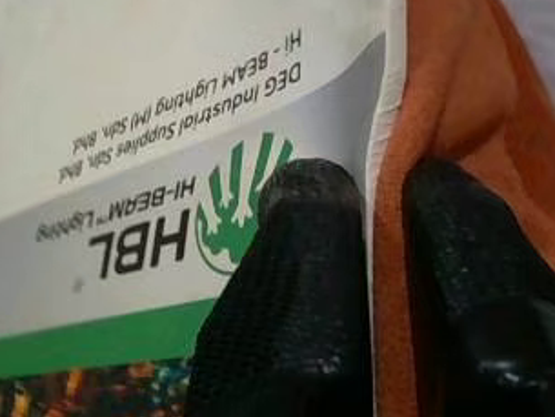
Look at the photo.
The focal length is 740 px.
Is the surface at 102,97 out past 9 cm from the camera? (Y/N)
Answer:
Y.
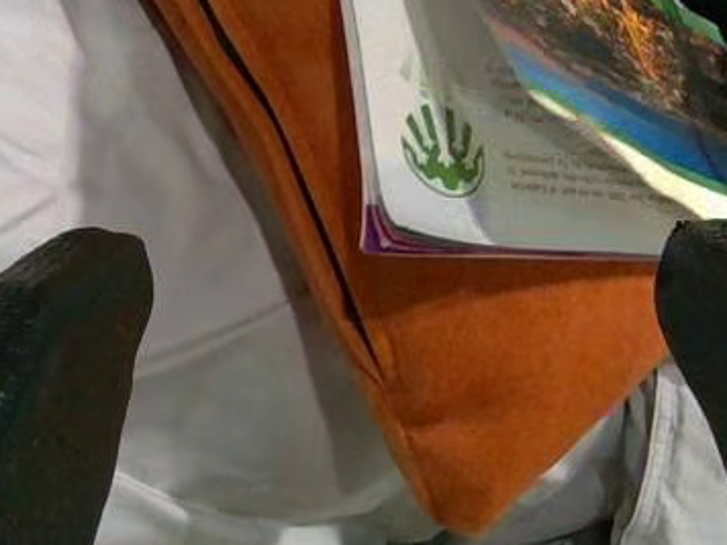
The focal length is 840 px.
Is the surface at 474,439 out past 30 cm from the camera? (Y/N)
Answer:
N.
